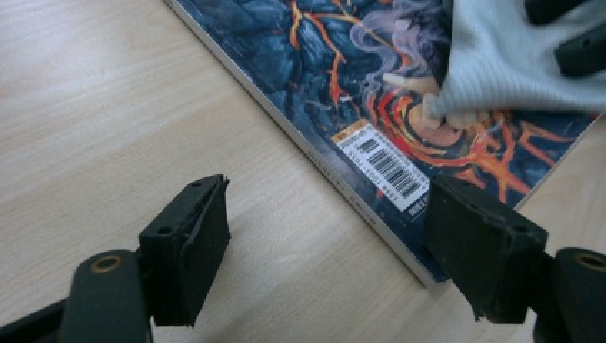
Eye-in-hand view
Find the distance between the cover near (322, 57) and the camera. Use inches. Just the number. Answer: 5.9
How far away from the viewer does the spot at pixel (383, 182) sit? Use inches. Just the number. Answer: 4.6
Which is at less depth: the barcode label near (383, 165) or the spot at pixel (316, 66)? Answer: barcode label near (383, 165)
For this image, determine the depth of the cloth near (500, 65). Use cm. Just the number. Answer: 13.8
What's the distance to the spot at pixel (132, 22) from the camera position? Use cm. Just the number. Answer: 16.2
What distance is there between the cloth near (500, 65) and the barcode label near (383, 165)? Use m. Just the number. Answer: 0.075
